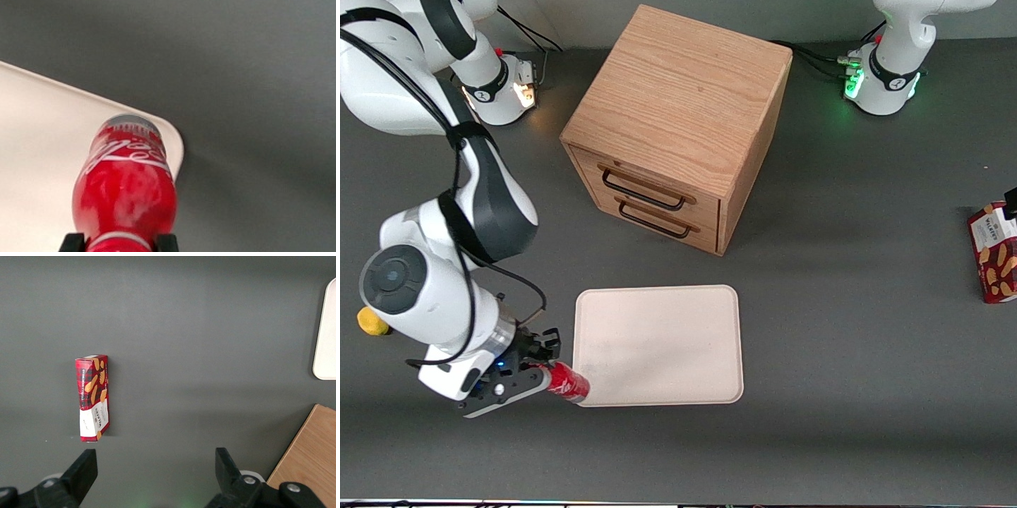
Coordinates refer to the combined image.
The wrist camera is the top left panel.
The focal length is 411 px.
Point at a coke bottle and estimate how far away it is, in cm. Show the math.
Location: (122, 201)
Opposite edges: (76, 227), (172, 227)
Span in the image = 172 - 76 = 96 px
Actual span ≈ 4.2 cm
Depth = focal length × actual span / span in the image = 411 × 4.2 / 96 = 18.0 cm
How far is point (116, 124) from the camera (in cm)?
26.3
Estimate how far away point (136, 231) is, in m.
0.155
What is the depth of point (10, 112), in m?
0.428
